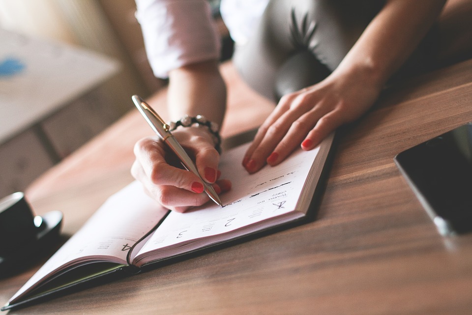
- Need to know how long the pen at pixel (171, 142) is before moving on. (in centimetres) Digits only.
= 12.5
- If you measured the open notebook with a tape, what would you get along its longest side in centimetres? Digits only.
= 28.9
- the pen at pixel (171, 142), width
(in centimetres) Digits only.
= 0.9
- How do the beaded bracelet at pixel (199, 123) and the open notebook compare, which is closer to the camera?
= open notebook
